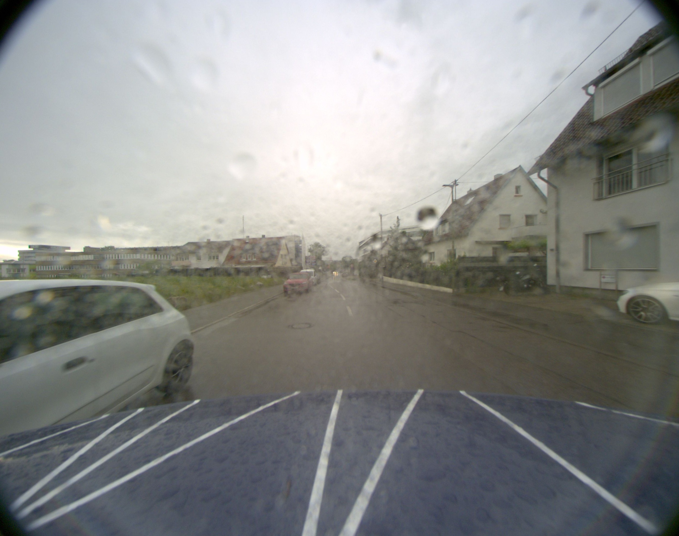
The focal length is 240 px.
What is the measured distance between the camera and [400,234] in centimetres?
4368

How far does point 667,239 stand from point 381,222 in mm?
26836

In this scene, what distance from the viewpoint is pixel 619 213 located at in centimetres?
869

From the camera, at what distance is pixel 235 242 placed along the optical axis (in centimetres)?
5283

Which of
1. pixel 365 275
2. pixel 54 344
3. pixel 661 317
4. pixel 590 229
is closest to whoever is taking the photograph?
pixel 54 344

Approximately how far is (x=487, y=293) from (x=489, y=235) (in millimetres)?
9529

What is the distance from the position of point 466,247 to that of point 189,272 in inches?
1930

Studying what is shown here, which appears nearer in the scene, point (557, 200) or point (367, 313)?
point (367, 313)

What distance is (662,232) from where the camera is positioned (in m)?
7.57

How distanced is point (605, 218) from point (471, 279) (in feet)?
19.0

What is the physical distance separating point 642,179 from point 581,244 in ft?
9.49

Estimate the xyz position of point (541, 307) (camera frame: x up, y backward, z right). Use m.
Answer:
(-1.30, -8.32, 7.01)

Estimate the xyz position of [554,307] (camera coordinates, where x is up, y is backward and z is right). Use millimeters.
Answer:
(-1276, -8198, 7339)

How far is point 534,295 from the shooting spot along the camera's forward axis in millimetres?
10676

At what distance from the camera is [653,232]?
26.1 feet

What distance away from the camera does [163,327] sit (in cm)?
315

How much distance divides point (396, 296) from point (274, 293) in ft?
28.4

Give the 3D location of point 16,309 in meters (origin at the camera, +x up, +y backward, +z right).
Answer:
(-0.29, -1.80, -2.44)

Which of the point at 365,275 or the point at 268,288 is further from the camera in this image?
the point at 365,275

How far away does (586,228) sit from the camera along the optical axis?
9880 millimetres

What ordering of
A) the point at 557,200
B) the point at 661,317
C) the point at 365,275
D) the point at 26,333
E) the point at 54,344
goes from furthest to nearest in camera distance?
the point at 365,275, the point at 557,200, the point at 661,317, the point at 54,344, the point at 26,333

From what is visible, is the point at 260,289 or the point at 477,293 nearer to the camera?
the point at 477,293

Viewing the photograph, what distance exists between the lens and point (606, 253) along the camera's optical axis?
9356mm
